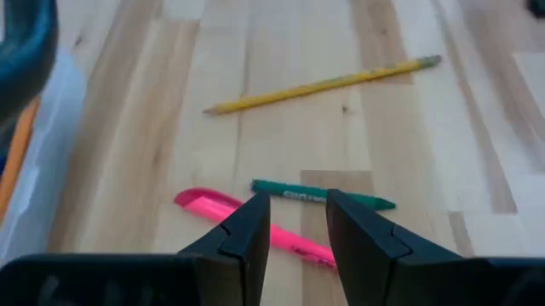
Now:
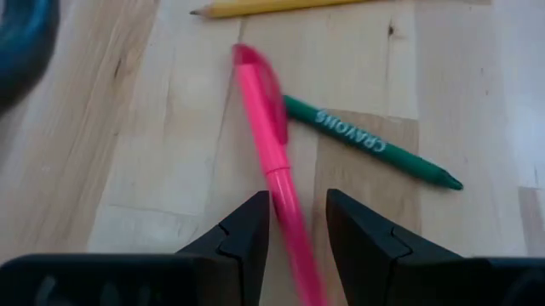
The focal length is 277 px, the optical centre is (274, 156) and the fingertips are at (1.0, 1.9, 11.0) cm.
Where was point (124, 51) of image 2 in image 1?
[160, 143]
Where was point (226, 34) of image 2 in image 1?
[229, 124]
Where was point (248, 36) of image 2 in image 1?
[244, 124]
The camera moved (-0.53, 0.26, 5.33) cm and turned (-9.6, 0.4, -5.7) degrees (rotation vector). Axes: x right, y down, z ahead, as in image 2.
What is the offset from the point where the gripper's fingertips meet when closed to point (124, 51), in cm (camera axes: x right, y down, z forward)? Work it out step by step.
Match in image 1: (160, 143)
Lens distortion: small
Corrected for the turn = (160, 143) rotated by (9.6, -0.4, 5.7) degrees = (159, 84)
Shift in x = 159 - 124 = 35 px
Pixels from centre = 159 - 274 = -115 px
Depth = (focal length × move right - pixels from centre × move ahead) / shift = (277 × (-0.53) - (-115) × 5.33) / 35 = (-146.81 - (-612.95)) / 35 = 466.14 / 35 = 13.3 cm
Right of the camera = (x - centre x) × depth / focal length = (124 - 274) × 13.3 / 277 = -7.2 cm
Down from the camera = (y - centre y) × depth / focal length = (51 - 156) × 13.3 / 277 = -5.0 cm
From the fingertips = (right, down, depth) - fingertips = (-7.2, -5.0, 13.3) - (1.0, 1.9, 11.0) = (-8.2, -6.9, 2.3) cm
Is that point where the fingertips would close? no
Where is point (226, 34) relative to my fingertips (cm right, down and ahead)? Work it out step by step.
Match in image 1: (229, 124)
Lens distortion: small
Corrected for the turn = (229, 124) rotated by (9.6, -0.4, 5.7) degrees = (231, 71)
Shift in y = 71 - 34 = 37 px
Pixels from centre = 71 - 156 = -85 px
Depth = (focal length × move down - pixels from centre × move ahead) / shift = (277 × 0.26 - (-85) × 5.33) / 37 = (72.02 - (-453.05)) / 37 = 525.07 / 37 = 14.2 cm
Right of the camera = (x - centre x) × depth / focal length = (226 - 274) × 14.2 / 277 = -2.5 cm
Down from the camera = (y - centre y) × depth / focal length = (34 - 156) × 14.2 / 277 = -6.3 cm
From the fingertips = (right, down, depth) - fingertips = (-2.5, -6.3, 14.2) - (1.0, 1.9, 11.0) = (-3.5, -8.2, 3.2) cm
Is that point where the fingertips would close? no
